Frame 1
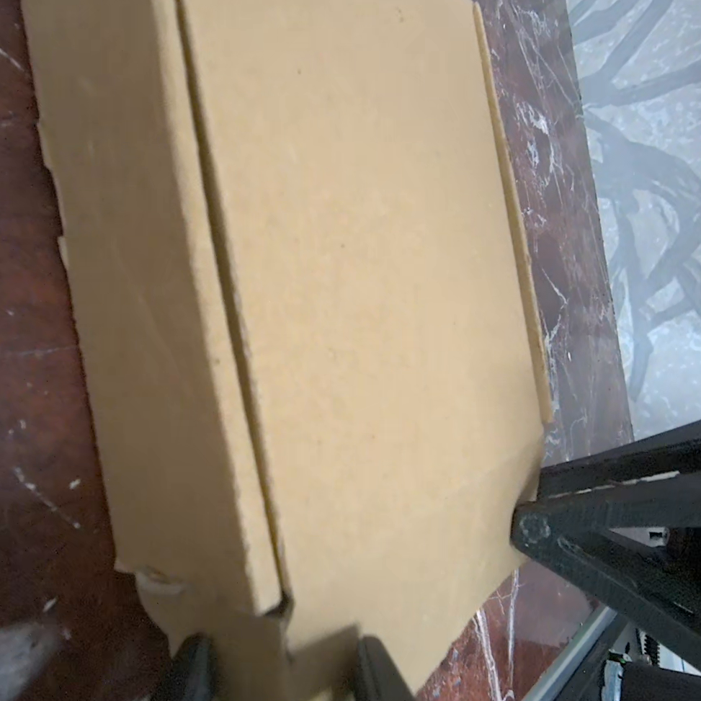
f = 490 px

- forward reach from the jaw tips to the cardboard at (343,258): 0.046 meters
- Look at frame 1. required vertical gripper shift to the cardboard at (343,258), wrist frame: 0.063 meters up
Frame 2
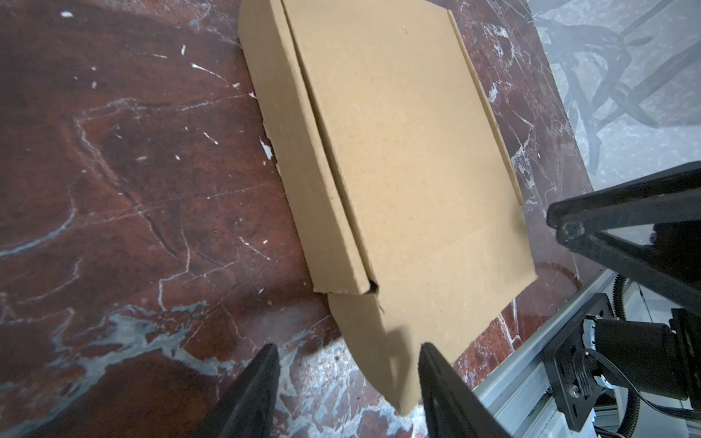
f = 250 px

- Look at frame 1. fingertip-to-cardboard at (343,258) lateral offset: 0.013 meters right
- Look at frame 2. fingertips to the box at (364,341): 0.017 meters
